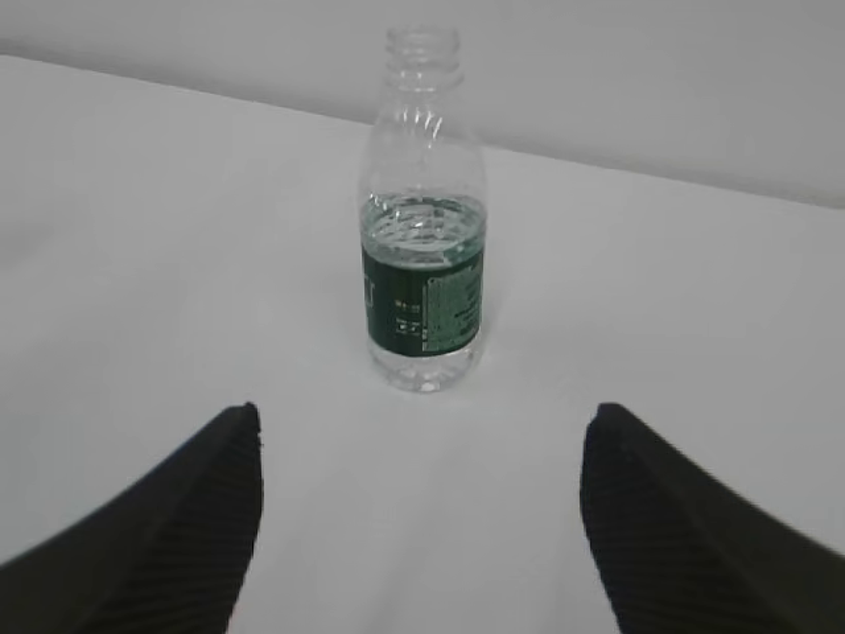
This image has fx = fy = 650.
How much is the width of the bottle located at (424, 181)?
(a) 57mm (b) 35mm
Answer:
a
Give me a length estimate for the bottle located at (424, 181).
(a) 80mm (b) 171mm
Answer:
b
What is the distance between the camera and the green label located at (424, 313)?
(a) 476mm (b) 300mm
Answer:
b
